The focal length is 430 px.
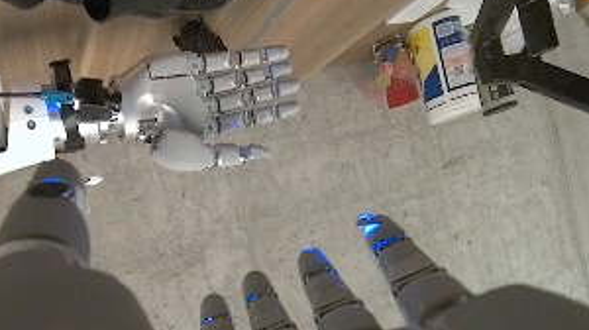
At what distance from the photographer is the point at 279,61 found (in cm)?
50.7

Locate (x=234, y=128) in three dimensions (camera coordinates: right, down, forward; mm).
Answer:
(-70, -36, 494)

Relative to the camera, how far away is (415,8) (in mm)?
871

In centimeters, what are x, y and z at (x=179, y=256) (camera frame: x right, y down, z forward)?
(-25.2, 18.1, 90.9)

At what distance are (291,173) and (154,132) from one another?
26.37 inches

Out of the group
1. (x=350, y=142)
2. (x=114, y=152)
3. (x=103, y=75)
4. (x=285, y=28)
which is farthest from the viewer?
(x=350, y=142)

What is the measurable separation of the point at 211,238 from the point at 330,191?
34.8 cm

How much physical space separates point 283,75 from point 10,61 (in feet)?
1.059

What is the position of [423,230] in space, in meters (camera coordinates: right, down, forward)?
(0.340, 0.177, 1.294)

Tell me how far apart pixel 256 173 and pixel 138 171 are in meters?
0.284

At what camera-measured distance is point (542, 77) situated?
0.915m

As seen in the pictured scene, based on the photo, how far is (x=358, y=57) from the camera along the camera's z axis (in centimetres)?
122.4

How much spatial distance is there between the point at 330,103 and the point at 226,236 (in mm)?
440

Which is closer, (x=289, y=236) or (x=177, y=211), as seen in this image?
(x=177, y=211)

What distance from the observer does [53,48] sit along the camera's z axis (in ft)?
1.655

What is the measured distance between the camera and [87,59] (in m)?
0.559

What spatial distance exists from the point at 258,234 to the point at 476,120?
0.804 meters

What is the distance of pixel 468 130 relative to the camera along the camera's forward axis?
57.54 inches

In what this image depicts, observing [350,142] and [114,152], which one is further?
[350,142]

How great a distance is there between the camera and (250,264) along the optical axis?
99.5cm

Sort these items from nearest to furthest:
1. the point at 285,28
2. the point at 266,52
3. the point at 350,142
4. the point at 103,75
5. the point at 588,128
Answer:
the point at 266,52
the point at 103,75
the point at 285,28
the point at 350,142
the point at 588,128

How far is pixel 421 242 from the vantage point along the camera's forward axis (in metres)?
1.282

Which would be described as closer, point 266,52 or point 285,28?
point 266,52
